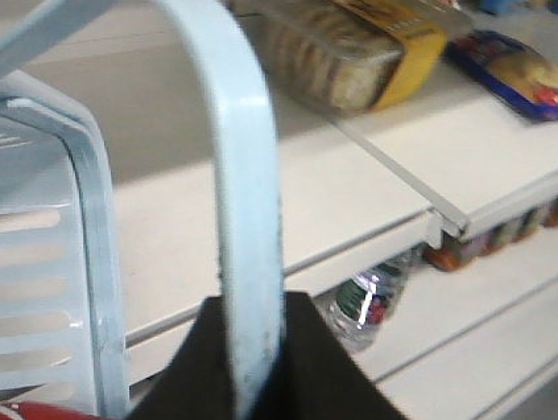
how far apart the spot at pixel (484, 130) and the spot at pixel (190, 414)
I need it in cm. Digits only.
73.2
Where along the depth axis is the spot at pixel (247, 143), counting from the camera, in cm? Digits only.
8.8
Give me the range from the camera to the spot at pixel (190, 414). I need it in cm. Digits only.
8.0
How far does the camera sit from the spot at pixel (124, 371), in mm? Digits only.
332
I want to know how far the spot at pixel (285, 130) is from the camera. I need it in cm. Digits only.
66.0
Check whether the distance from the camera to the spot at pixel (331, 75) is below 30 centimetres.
no
